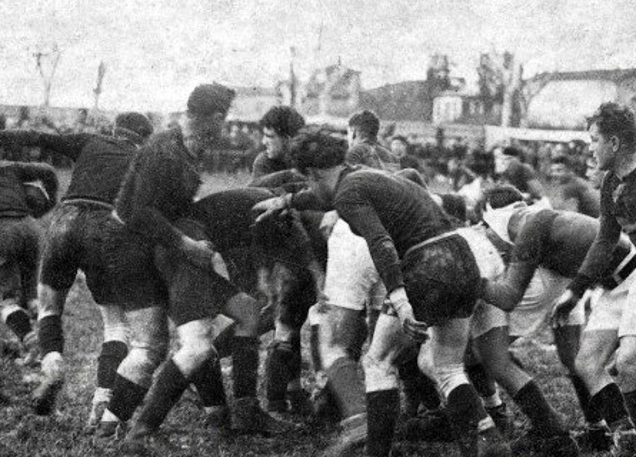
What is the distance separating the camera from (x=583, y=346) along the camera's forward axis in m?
5.83

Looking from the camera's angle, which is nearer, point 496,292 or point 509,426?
point 496,292

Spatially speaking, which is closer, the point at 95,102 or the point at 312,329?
the point at 312,329

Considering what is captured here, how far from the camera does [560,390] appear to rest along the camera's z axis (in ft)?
23.8

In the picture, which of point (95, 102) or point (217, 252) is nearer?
point (217, 252)

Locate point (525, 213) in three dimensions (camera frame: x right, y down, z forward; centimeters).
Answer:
(126, -9, 615)

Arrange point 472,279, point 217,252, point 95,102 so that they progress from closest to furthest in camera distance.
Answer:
point 472,279 < point 217,252 < point 95,102

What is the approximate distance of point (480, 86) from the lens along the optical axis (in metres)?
24.5

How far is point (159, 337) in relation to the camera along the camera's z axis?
18.8 feet

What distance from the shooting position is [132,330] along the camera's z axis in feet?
19.2

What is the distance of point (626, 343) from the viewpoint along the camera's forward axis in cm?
520

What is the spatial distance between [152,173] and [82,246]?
2.84 feet

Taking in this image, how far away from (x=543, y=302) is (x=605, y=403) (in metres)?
0.71

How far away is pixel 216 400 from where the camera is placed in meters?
5.92

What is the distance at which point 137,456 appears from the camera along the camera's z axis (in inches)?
205

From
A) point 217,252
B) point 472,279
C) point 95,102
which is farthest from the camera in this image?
point 95,102

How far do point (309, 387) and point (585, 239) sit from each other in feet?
8.27

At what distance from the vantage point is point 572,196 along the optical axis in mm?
7408

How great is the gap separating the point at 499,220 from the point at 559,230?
52 centimetres

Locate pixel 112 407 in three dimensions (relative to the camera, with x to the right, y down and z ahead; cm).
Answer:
(-114, 100, 555)

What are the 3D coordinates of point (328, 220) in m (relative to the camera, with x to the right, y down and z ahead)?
(0.06, -0.05, 6.20)

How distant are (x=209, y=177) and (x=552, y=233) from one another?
23727mm

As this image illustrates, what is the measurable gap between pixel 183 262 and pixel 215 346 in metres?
0.73
